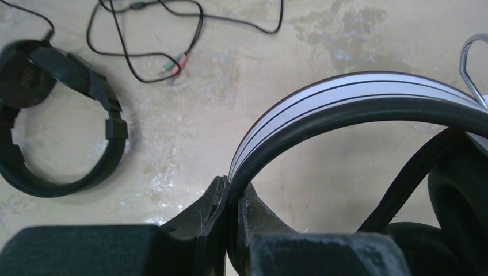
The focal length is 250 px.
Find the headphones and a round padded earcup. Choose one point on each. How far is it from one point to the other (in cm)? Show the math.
Headphones: pixel (26, 89), depth: about 31.1 cm
Round padded earcup: pixel (458, 176), depth: about 12.2 cm
Gap in the image plane: about 39.6 cm
Depth gap = 31.1 - 12.2 = 18.9 cm
Distance = sqrt(gap in the image plane^2 + depth gap^2) = sqrt(39.6^2 + 18.9^2) = 43.9 cm
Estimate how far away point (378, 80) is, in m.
0.095
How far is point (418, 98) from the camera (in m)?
0.084
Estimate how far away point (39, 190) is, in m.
0.286
